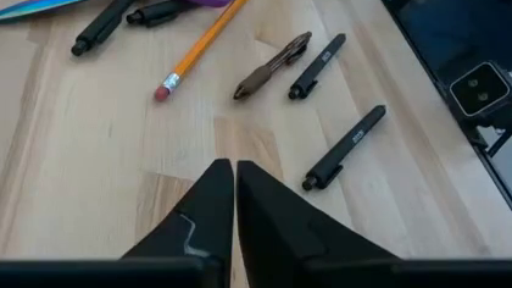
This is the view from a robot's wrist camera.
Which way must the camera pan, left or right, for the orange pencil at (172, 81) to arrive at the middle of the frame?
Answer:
left
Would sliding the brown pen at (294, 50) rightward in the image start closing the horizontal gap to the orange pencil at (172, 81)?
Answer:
no
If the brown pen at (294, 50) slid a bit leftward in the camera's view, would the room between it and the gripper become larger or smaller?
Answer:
smaller
